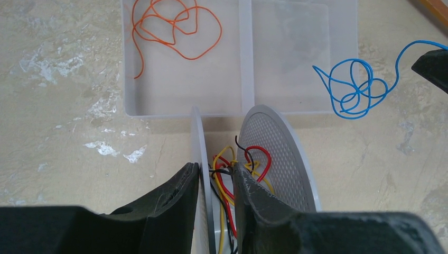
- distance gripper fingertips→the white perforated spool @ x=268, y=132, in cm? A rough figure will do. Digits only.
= 6
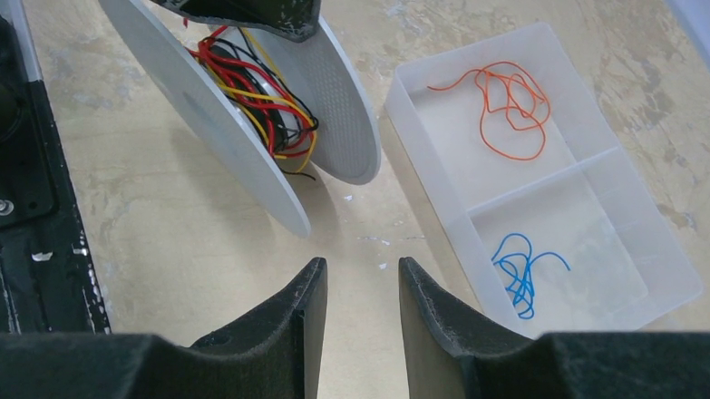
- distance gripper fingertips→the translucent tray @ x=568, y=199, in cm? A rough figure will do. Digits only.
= 33
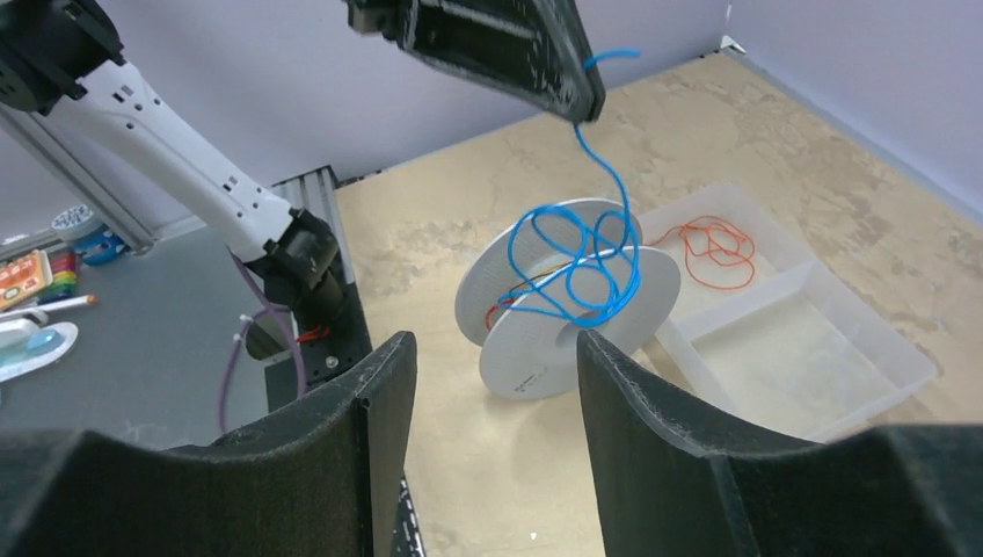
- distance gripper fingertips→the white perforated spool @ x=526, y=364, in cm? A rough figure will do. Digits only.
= 30
